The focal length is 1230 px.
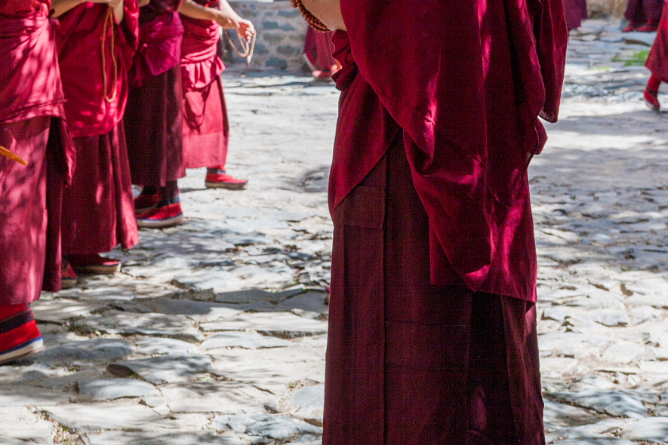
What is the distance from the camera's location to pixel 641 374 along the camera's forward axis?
14.6ft

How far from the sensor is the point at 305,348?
4.73 metres

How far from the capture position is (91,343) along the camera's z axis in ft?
15.7

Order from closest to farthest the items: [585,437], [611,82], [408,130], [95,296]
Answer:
1. [408,130]
2. [585,437]
3. [95,296]
4. [611,82]

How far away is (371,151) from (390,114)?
95 millimetres

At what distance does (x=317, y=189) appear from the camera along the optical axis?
7.99 m

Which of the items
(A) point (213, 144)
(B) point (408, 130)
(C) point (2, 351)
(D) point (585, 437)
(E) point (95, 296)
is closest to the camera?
(B) point (408, 130)

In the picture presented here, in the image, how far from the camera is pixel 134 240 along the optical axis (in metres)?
5.95

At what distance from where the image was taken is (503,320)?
2363 mm

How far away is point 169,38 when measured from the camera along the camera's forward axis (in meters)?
6.89

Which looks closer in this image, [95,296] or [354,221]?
[354,221]

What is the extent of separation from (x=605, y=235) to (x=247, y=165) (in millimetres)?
3109

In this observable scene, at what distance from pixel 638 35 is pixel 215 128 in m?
12.4

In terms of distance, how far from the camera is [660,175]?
8460 mm

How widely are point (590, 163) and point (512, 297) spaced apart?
689 centimetres

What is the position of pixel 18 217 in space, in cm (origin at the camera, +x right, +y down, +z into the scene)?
(-116, -2, 453)

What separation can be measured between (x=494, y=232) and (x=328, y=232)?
4.42 metres

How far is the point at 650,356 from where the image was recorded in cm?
466

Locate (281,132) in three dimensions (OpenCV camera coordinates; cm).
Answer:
(-45, -78, 1049)

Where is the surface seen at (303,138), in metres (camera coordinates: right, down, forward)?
(-0.26, -0.70, 10.14)

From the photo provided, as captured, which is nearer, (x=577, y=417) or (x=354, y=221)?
(x=354, y=221)

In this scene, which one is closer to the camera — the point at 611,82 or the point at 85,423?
the point at 85,423

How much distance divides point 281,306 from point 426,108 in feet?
10.6
